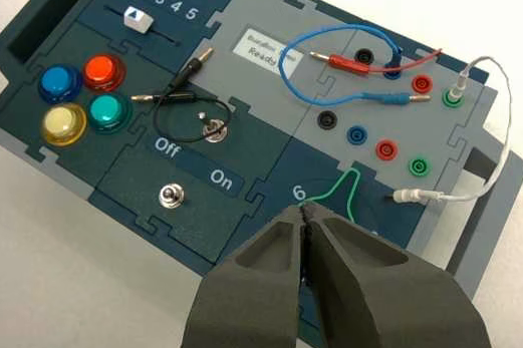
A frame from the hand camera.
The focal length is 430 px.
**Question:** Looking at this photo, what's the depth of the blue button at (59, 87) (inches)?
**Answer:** 12.2 inches

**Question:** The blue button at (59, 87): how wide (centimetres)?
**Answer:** 2.9 centimetres

